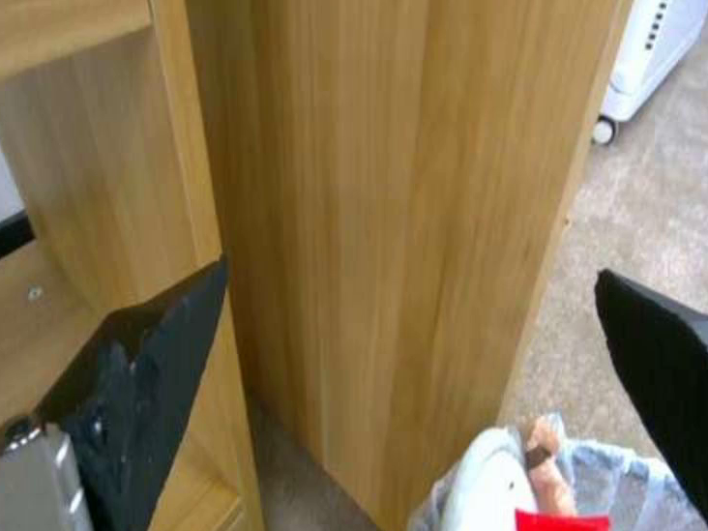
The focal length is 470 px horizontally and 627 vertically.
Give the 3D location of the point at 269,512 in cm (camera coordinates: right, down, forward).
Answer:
(-9.2, 20.1, 50.7)

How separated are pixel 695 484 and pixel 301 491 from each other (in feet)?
1.567

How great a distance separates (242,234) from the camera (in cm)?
44.8

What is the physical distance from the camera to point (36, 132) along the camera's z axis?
41.5cm

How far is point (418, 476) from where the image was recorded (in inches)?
15.83

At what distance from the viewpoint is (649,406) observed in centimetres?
9.9

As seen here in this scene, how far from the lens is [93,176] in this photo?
1.155 ft

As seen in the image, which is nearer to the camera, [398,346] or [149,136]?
[149,136]

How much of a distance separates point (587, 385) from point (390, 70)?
21.23 inches

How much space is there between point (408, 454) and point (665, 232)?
0.727 metres

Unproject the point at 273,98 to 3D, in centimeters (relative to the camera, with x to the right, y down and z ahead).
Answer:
(-5.7, -8.8, 33.8)

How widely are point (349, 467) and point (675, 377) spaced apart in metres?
0.422

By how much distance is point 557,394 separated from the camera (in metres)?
0.639

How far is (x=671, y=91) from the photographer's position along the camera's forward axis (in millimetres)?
1224

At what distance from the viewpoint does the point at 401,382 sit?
0.361m

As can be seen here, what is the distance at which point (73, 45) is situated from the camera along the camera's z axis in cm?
19.0

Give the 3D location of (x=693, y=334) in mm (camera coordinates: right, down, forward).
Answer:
(66, 10, 88)

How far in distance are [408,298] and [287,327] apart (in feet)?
0.562

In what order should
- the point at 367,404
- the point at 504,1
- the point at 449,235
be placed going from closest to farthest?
the point at 504,1
the point at 449,235
the point at 367,404

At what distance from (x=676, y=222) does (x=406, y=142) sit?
841 mm

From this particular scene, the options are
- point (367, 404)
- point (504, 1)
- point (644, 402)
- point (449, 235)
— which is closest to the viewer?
point (644, 402)

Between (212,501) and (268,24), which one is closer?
(268,24)

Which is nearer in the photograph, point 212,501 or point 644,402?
point 644,402
